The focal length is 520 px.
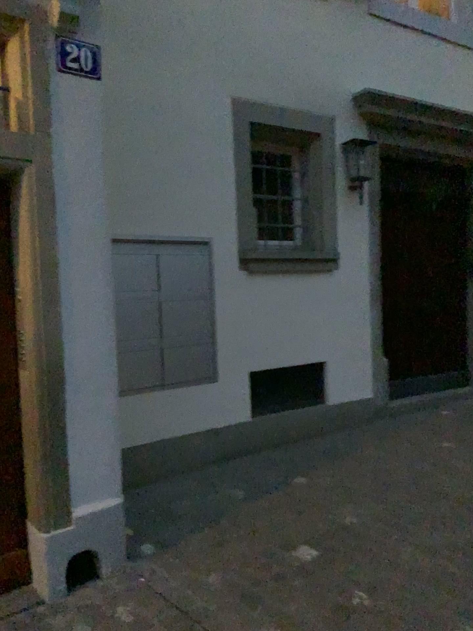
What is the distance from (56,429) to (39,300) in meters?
0.57

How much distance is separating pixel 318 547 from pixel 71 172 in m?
2.12

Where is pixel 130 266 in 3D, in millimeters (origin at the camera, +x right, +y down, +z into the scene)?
(-681, -275, 3387)

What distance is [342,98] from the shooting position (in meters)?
4.30

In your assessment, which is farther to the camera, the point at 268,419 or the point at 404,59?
the point at 404,59

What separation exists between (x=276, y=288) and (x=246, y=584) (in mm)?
2241

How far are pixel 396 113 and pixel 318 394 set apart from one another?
250 centimetres

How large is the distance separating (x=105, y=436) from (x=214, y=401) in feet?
4.53

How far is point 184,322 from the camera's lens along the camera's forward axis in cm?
359

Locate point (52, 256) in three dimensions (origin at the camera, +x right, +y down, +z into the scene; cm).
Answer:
(-81, -23, 229)

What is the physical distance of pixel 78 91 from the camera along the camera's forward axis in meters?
2.33

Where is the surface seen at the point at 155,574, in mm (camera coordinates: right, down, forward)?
(-369, 1221, 2398)

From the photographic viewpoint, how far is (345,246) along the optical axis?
4.45 metres

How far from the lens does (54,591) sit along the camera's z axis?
2.25 metres

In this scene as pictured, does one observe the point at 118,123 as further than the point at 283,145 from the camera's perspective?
No

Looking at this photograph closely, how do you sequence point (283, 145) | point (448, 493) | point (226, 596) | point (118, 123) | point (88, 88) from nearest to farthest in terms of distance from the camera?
point (226, 596), point (88, 88), point (448, 493), point (118, 123), point (283, 145)

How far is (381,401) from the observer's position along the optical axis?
4625mm

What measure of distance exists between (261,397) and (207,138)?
6.46 ft

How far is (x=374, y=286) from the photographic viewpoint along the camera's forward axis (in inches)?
179

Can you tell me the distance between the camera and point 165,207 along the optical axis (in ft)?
11.5

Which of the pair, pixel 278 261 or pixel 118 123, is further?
pixel 278 261

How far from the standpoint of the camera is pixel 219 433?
3.77m

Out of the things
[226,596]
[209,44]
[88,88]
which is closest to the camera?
[226,596]
